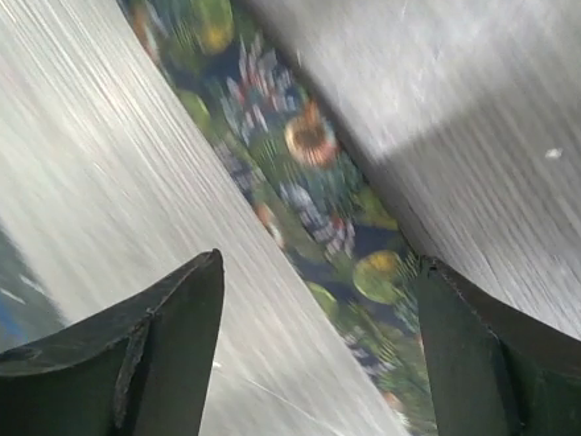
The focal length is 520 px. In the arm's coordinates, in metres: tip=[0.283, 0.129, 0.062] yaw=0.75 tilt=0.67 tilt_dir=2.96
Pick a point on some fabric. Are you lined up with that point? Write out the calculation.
Fabric: pixel (268, 131)
Going straight down, the gripper lands at: (374, 215)
Error right in the picture ≈ -0.044 m
Error up in the picture ≈ 0.026 m
Picture right, in the arm's axes = (cos(yaw), sin(yaw)) = (cos(0.75), sin(0.75)) = (0.732, 0.682)
Picture up, in the arm's axes = (-sin(yaw), cos(yaw)) = (-0.682, 0.732)
Move = error right * picture right + error up * picture up = -0.044 * (0.732, 0.682) + 0.026 * (-0.682, 0.732) = (-0.050, -0.011) m
Target = tip + move = (0.283, 0.129) + (-0.050, -0.011) = (0.233, 0.118) m
Distance to move = sqrt((-0.050)^2 + (-0.011)^2) = 0.051 m
Lined up (within 0.02 m)? 0.051 >= 0.02, so no
